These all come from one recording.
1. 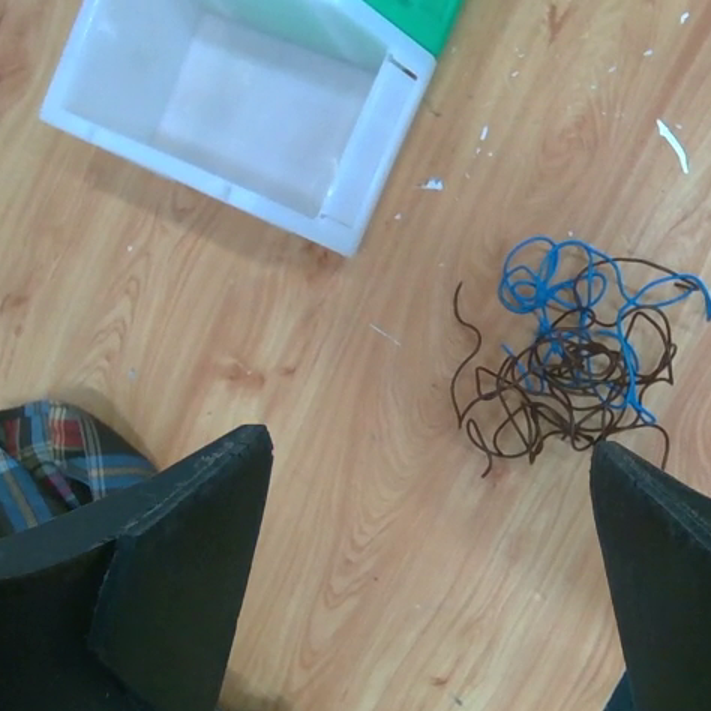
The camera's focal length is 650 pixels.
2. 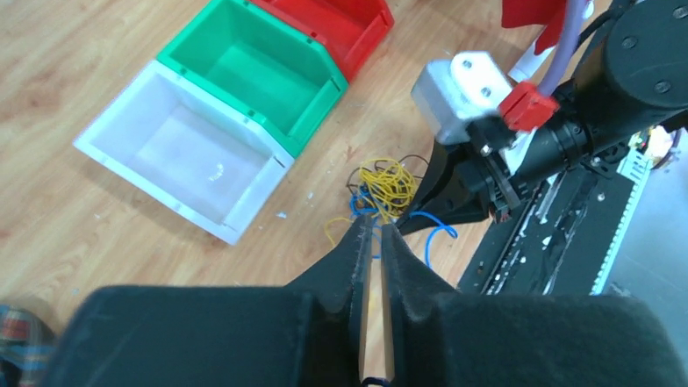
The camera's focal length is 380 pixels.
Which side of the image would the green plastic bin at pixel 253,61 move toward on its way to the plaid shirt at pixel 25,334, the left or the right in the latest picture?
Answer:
left
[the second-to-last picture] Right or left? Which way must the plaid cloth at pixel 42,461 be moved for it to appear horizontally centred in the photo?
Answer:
right
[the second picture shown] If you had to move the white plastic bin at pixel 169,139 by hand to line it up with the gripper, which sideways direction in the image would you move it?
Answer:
right
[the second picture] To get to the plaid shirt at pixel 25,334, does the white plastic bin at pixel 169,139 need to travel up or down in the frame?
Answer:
down
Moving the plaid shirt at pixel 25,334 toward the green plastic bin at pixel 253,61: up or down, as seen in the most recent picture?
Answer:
up
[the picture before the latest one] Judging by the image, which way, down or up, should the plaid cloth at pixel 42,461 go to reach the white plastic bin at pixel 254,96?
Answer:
up
